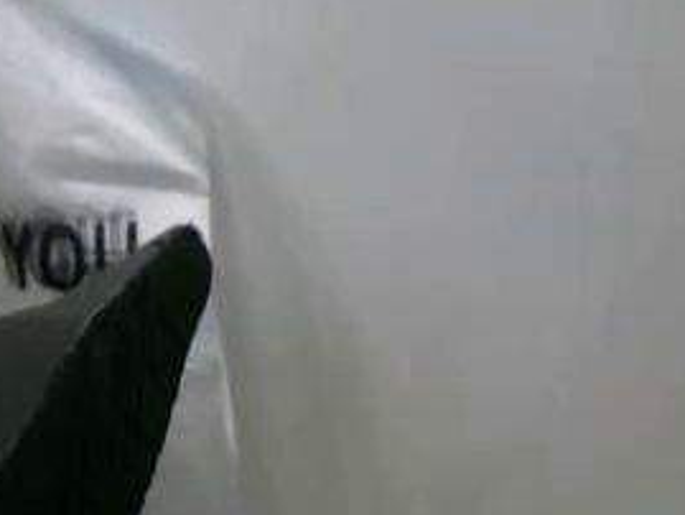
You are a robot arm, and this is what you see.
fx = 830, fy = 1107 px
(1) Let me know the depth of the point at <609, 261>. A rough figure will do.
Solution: 21 inches
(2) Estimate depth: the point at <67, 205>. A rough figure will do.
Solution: 19 inches
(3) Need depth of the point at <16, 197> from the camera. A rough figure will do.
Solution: 20 inches
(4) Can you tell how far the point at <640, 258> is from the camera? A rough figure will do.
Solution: 21 inches
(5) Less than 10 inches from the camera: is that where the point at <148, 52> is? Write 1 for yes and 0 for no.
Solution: 0
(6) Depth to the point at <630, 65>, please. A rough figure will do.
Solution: 20 inches
